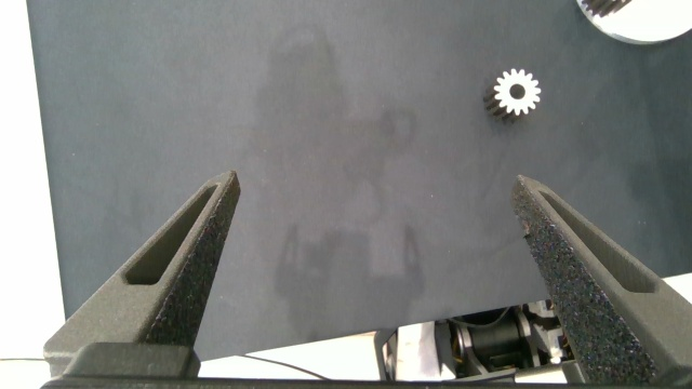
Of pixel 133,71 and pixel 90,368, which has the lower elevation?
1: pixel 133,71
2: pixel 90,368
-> 1
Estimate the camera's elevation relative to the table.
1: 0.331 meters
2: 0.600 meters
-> 1
